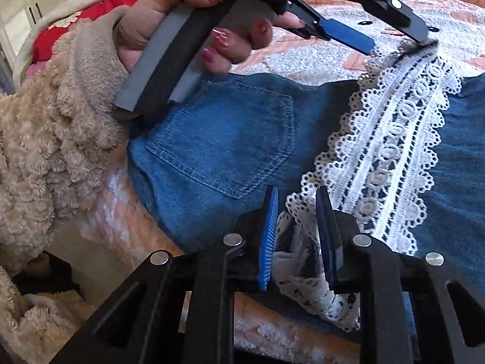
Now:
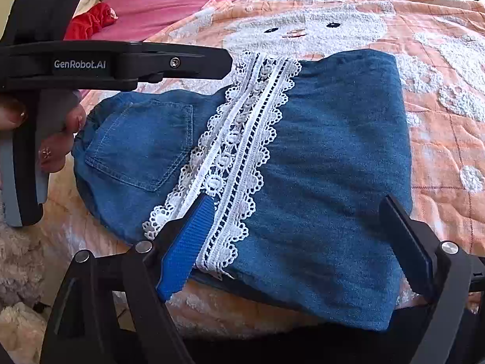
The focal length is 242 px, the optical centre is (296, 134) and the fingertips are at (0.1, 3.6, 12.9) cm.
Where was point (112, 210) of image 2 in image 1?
[174, 212]
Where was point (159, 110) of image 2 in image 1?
[246, 96]
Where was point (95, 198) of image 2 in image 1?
[154, 192]
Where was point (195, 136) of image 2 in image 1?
[298, 137]
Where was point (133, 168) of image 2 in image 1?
[209, 164]
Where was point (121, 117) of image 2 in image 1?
[197, 98]
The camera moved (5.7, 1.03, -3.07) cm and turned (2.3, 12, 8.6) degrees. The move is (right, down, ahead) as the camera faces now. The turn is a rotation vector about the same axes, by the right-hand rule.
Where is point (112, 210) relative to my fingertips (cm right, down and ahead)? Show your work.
Same point in image 1: (174, 212)
Lens distortion: too large to triangulate
Estimated depth ≈ 15.8 cm
Right of the camera ≈ -16.2 cm
Down from the camera ≈ 6.7 cm
From the fingertips = (right, down, depth) − fingertips = (-16.2, 6.7, 15.8) − (0.1, 3.6, 12.9) = (-16.3, 3.1, 2.9) cm
If I closed now, would that point be between the fingertips? no
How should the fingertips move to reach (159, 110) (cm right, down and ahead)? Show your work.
Same point in image 1: (246, 96)
Lens distortion: too large to triangulate
Estimated depth ≈ 23.3 cm
Right of the camera ≈ -15.0 cm
Down from the camera ≈ -2.6 cm
From the fingertips = (right, down, depth) − fingertips = (-15.0, -2.6, 23.3) − (0.1, 3.6, 12.9) = (-15.1, -6.2, 10.4) cm
If I closed now, would that point be between the fingertips? no
